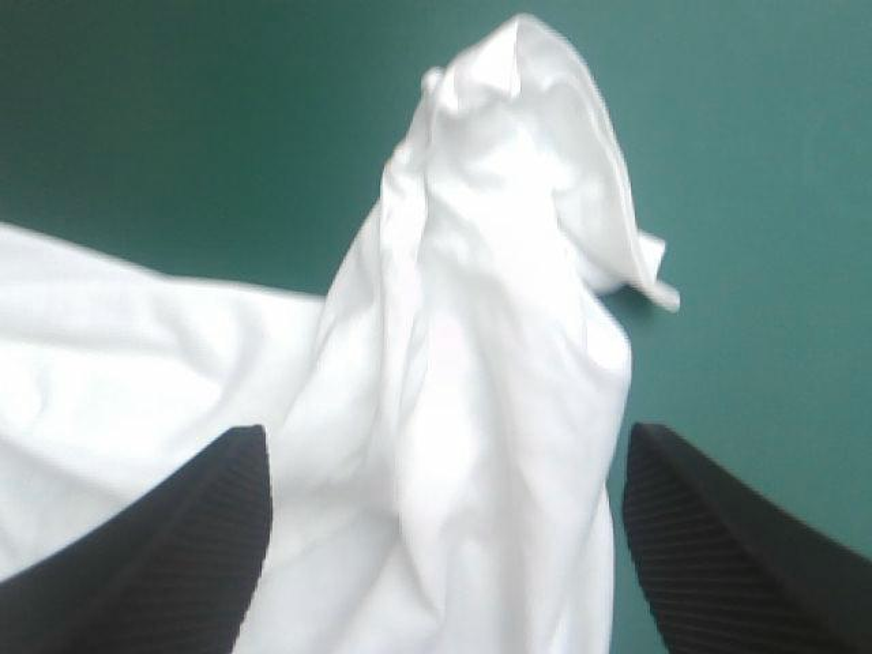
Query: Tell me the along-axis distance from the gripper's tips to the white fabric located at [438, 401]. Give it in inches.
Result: 6.1
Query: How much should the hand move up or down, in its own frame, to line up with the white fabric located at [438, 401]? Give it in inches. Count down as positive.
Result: 2.9
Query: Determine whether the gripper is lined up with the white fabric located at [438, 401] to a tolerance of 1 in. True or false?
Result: False.
